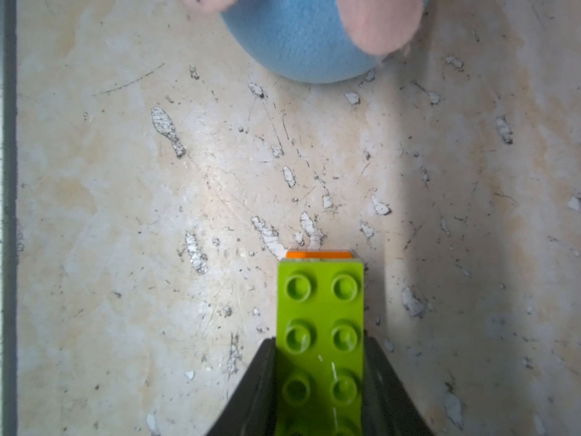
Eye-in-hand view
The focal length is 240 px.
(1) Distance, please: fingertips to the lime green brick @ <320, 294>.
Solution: Around 3.2 cm, I'd say.
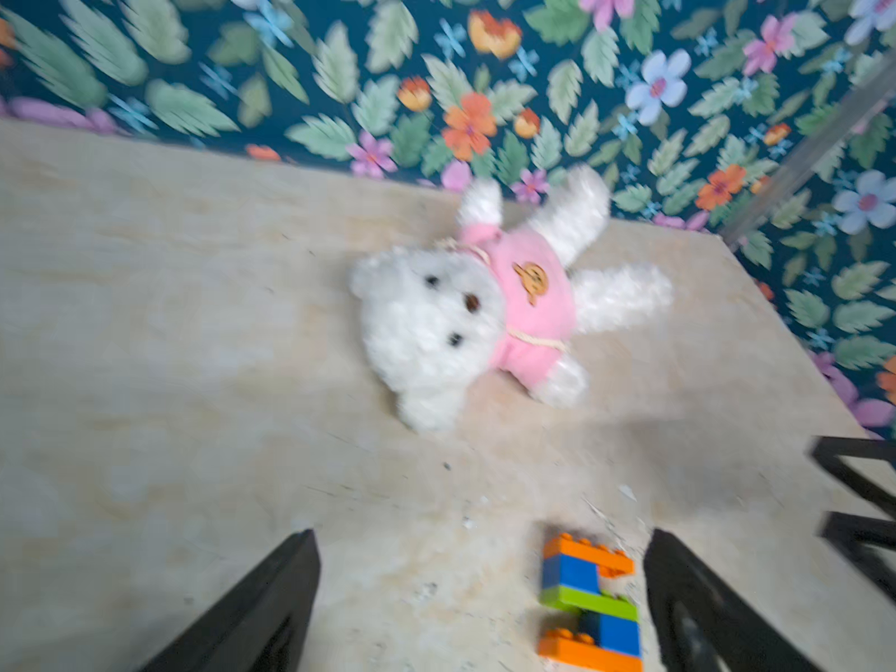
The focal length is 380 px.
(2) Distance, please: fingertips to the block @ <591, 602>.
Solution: Around 22.7 cm, I'd say.
